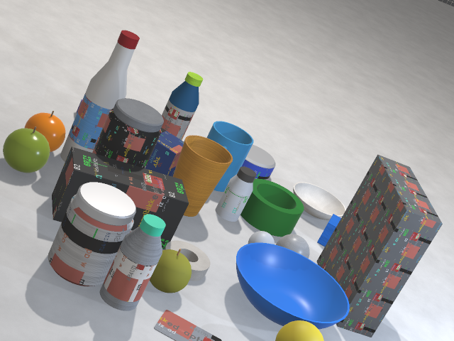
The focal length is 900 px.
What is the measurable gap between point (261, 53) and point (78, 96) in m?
0.883

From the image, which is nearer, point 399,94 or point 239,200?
point 239,200

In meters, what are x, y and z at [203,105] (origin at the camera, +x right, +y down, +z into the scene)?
(-0.051, -0.139, 1.929)

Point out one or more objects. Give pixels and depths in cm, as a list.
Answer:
- bowl (289,286): 138.3 cm

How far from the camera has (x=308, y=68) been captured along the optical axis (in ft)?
8.347

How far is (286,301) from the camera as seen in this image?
53.25 inches

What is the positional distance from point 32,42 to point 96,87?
0.491 m

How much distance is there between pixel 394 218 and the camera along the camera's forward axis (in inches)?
51.40

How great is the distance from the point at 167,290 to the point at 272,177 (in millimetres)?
579

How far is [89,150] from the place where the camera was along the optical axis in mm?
1427

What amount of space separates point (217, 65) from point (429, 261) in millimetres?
764

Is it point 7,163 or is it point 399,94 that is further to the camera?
point 399,94

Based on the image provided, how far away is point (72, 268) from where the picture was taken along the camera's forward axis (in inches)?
45.27

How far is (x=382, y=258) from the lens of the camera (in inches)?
51.62

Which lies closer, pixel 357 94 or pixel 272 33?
pixel 357 94

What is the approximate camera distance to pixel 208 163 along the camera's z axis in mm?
1405

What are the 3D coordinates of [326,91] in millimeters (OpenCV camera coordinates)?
(268, -211, 2419)

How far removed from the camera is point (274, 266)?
4.552ft
